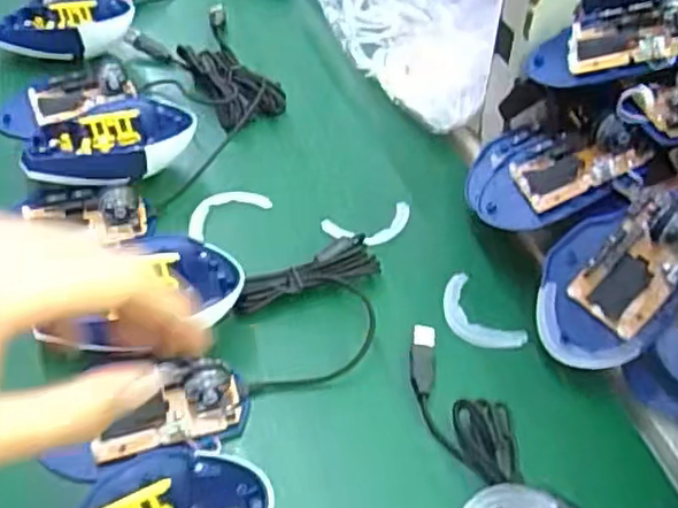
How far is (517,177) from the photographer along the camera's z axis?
1.477ft

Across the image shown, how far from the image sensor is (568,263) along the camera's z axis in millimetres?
421

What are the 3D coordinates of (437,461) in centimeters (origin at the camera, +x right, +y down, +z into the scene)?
(5.4, 11.3, 39.2)

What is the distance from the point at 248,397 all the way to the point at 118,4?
384mm

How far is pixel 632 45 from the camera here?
1.340 feet

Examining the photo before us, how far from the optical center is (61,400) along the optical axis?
223 millimetres

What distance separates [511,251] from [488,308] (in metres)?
0.06

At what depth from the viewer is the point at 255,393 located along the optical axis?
16.33 inches

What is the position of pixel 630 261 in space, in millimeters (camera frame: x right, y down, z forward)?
(163, 4, 399)

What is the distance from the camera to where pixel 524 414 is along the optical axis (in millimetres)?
422

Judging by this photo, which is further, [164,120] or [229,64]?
[229,64]

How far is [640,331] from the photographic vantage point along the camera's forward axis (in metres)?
0.39

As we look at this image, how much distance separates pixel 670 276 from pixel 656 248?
18 mm

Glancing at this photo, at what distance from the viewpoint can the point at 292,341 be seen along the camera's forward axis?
45.7 centimetres

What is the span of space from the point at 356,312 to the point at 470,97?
0.655 ft

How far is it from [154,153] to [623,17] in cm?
31.6

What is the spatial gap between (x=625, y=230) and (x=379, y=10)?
388 mm

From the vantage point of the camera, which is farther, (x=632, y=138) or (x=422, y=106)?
(x=422, y=106)

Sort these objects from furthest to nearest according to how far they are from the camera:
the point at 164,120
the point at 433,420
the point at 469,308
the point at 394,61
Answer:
1. the point at 394,61
2. the point at 164,120
3. the point at 469,308
4. the point at 433,420

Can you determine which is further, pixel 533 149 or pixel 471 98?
pixel 471 98

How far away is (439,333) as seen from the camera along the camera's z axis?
43.7cm

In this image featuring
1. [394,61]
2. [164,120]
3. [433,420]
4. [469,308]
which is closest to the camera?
[433,420]

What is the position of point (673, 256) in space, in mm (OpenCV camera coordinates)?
(183, 2, 388)
